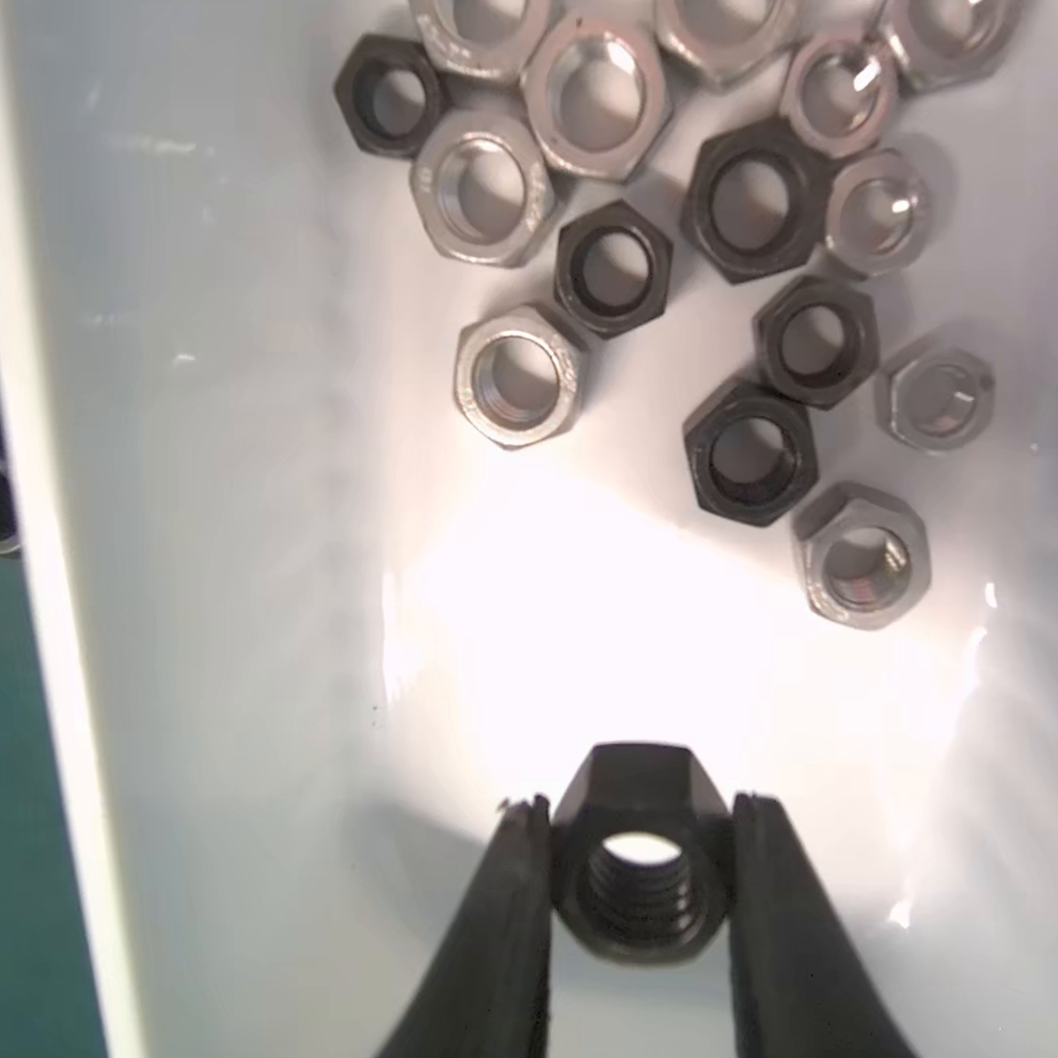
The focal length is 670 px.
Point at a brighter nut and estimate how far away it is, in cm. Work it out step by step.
Location: (862, 545)
Edges: (854, 484), (872, 628)
Size in the image = √((872 - 854)² + (628 - 484)²) = 145 px
Actual size ≈ 2.7 cm
Distance from the camera = focal length × actual size / size in the image = 670 × 2.7 / 145 = 12.5 cm
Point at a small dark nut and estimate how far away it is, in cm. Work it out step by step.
Location: (822, 385)
Edges: (769, 385), (866, 296)
Size in the image = √((866 - 769)² + (385 - 296)²) = 132 px
Actual size ≈ 2.3 cm
Distance from the camera = focal length × actual size / size in the image = 670 × 2.3 / 132 = 11.7 cm
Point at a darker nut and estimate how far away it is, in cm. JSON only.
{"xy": [644, 905], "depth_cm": 9.1}
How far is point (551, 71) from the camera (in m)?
0.112
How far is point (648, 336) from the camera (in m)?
0.132
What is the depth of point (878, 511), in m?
0.127
